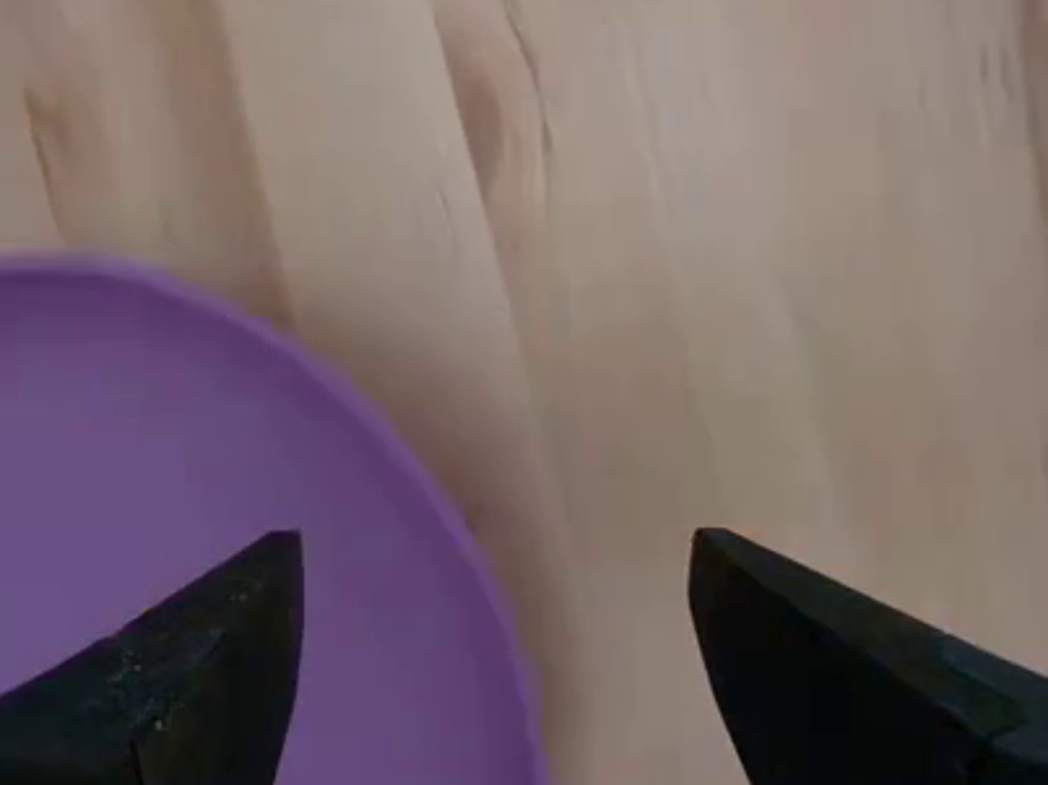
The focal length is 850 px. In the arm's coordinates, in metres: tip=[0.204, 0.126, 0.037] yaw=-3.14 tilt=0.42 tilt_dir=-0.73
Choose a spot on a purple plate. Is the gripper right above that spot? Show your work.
Purple plate: pixel (97, 591)
Going straight down, the gripper lands at: (572, 491)
Gap right in the picture ≈ -0.106 m
Gap up in the picture ≈ -0.028 m
Picture right, in the arm's axes = (cos(yaw), sin(yaw)) = (cos(-3.14), sin(-3.14)) = (-1.000, -0.002)
Picture up, in the arm's axes = (-sin(yaw), cos(yaw)) = (0.002, -1.000)
Move = gap right * picture right + gap up * picture up = -0.106 * (-1.000, -0.002) + (-0.028) * (0.002, -1.000) = (0.106, 0.028) m
Goal = tip + move = (0.204, 0.126) + (0.106, 0.028) = (0.310, 0.154) m
Distance to move = sqrt(0.106^2 + 0.028^2) = 0.110 m
Lined up (within 0.02 m)? 0.110 >= 0.02, so no
